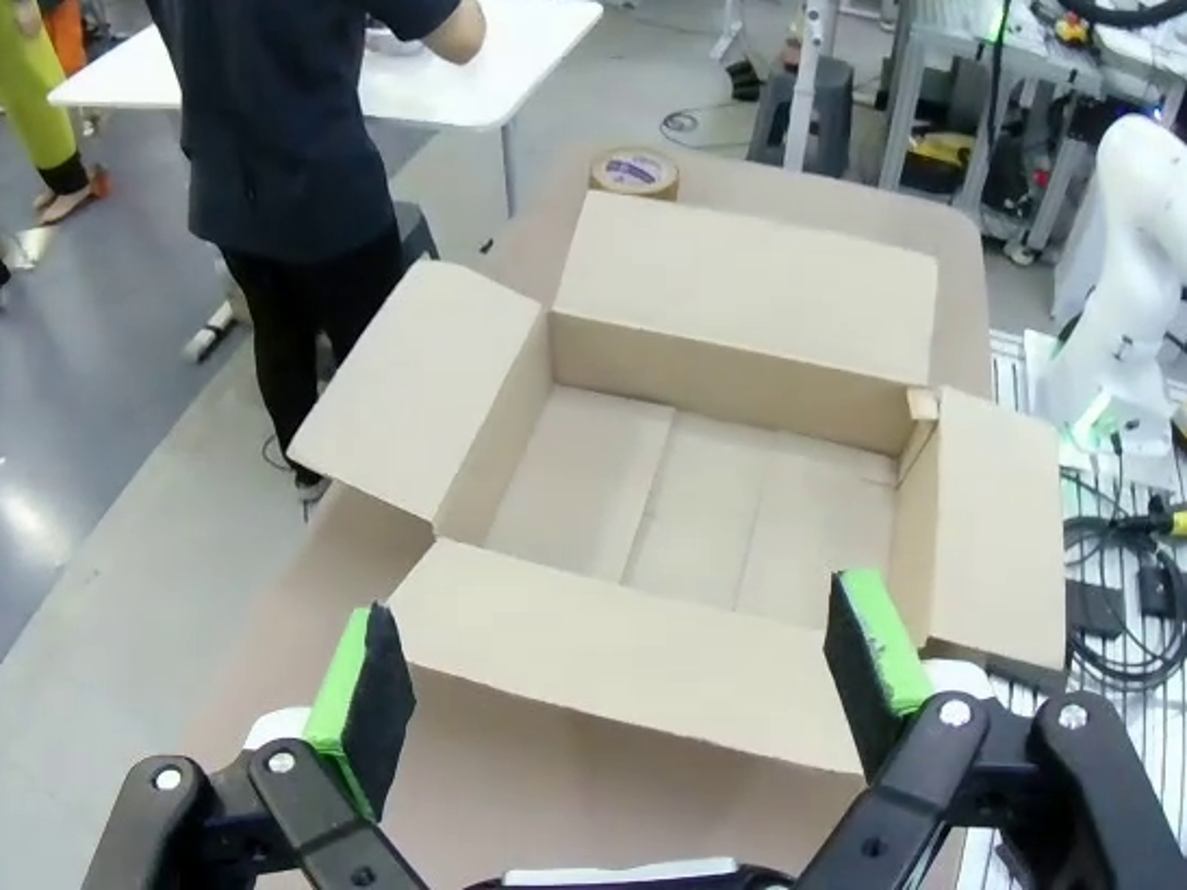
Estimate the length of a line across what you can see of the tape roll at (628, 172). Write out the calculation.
Physical size: about 10.6 cm
Edges: (594, 165), (677, 178)
Size in pixels = sqrt((677 - 594)^2 + (178 - 165)^2) = 84 px
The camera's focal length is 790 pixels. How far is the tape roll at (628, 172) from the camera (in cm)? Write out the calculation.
Depth = focal length * physical size / size in pixels = 790 * 10.6 / 84 = 99.7 cm
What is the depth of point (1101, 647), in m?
0.678
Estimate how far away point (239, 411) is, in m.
1.926
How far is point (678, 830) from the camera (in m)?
0.484
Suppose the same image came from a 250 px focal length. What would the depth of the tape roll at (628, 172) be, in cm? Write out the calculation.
Depth = focal length * physical size / size in pixels = 250 * 10.6 / 84 = 31.5 cm
